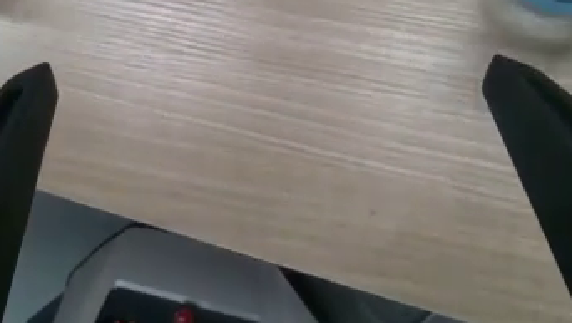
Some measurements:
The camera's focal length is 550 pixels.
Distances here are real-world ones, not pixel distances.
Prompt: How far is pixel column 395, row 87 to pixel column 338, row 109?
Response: Around 34 millimeters, point to point.

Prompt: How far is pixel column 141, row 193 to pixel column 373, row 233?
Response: Around 139 millimeters, point to point.

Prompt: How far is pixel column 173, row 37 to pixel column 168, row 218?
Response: Around 115 millimeters, point to point.

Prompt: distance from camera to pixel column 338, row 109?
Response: Its depth is about 318 millimeters.

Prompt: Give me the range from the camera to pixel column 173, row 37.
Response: 342 millimeters.

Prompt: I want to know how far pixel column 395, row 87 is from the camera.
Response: 315 millimeters from the camera.

